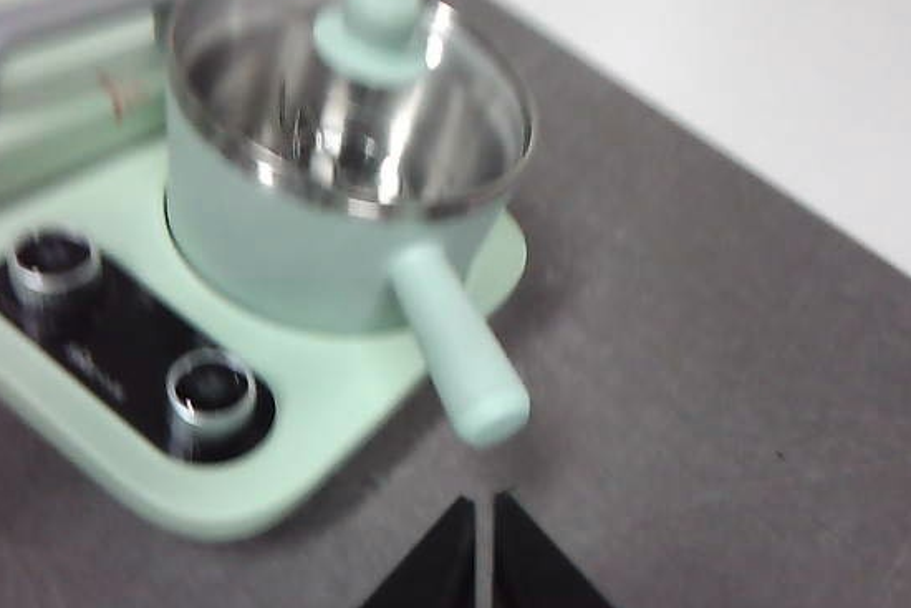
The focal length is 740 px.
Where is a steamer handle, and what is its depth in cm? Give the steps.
Position in the image: (459, 345)
Edge pixels: (408, 245), (505, 439)
Span in the image = √((505 − 408)² + (439 − 245)²) = 217 px
Real span ≈ 8.8 cm
Distance from the camera = focal length × real span ÷ span in the image = 740 × 8.8 ÷ 217 = 30.0 cm
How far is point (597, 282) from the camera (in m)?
0.52
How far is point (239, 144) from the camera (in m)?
0.28
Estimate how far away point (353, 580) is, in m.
0.34
